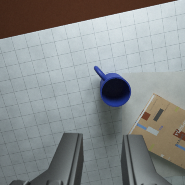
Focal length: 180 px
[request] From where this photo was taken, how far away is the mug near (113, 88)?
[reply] Approx. 46.6 cm.
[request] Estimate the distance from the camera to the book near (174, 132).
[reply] Approx. 47.2 cm.
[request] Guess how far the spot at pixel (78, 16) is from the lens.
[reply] Approx. 126.6 cm.
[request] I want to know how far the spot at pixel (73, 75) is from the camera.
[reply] Approx. 46.6 cm.
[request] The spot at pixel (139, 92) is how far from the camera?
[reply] Approx. 47.0 cm.
